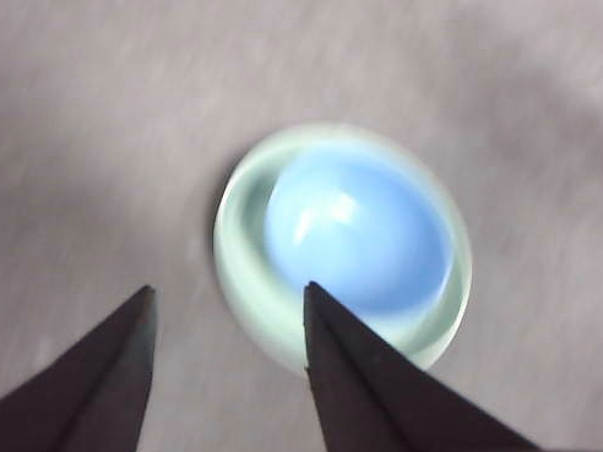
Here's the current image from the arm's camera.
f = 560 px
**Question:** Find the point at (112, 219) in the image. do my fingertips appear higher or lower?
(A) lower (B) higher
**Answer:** (A) lower

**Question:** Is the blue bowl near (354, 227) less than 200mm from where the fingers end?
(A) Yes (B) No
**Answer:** (B) No

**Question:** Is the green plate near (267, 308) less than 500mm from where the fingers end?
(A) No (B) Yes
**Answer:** (B) Yes

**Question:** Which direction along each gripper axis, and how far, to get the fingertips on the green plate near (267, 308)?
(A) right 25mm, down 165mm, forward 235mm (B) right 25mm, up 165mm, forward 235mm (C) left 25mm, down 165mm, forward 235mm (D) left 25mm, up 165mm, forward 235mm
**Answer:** (A) right 25mm, down 165mm, forward 235mm

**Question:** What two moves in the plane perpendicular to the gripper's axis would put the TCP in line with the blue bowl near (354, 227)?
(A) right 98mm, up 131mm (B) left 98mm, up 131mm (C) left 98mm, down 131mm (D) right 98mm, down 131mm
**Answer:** (D) right 98mm, down 131mm

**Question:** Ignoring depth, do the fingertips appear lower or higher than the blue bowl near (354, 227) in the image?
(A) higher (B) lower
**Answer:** (B) lower

